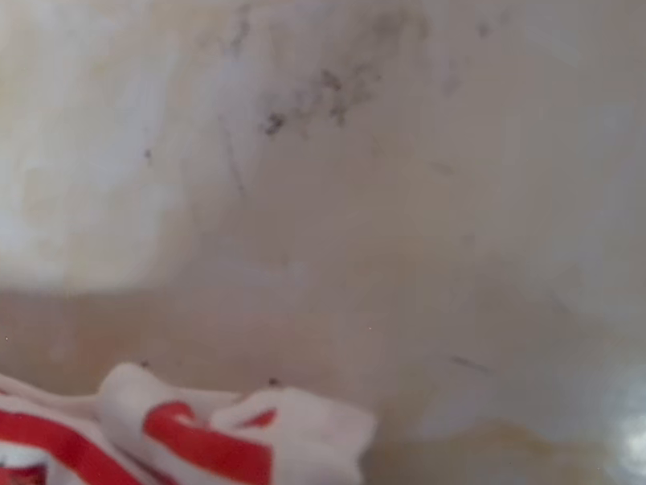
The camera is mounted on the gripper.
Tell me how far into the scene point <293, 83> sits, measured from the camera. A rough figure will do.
9 cm
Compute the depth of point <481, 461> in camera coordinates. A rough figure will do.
9 cm
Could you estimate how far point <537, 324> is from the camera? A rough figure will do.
9 cm
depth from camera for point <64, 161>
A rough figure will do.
9 cm
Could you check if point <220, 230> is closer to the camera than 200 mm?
yes
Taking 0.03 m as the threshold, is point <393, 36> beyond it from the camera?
yes
